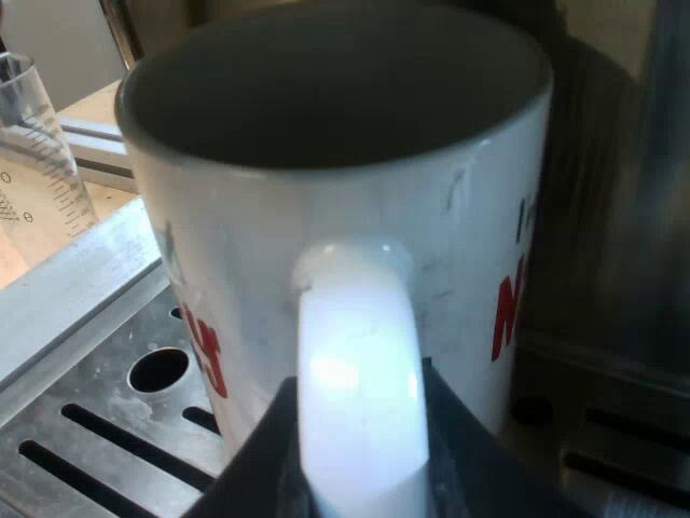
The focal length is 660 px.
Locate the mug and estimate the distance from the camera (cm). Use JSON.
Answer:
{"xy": [345, 216], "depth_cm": 10.4}

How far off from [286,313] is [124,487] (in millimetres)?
95

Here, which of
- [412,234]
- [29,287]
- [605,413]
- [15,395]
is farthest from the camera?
[29,287]

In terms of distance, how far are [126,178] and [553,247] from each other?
1.076 feet

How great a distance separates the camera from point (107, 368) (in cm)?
21.6

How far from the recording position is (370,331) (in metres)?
0.09

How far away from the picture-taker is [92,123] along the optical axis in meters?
0.46

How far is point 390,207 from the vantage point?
0.10 metres

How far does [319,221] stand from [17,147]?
249 mm

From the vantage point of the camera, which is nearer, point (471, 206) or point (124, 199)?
point (471, 206)

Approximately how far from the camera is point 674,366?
6.83 inches

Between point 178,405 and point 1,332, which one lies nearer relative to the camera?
point 178,405

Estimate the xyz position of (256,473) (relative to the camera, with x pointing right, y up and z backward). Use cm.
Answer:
(-1.2, -2.4, -7.7)

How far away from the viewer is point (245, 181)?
0.317 feet

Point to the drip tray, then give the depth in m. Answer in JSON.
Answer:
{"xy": [97, 432], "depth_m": 0.196}

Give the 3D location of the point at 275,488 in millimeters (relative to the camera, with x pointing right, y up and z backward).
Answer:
(-9, -24, -74)

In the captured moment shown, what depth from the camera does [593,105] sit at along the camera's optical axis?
0.14 m

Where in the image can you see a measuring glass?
(32,140)

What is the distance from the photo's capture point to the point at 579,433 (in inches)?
6.66

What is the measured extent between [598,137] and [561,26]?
2.6 cm
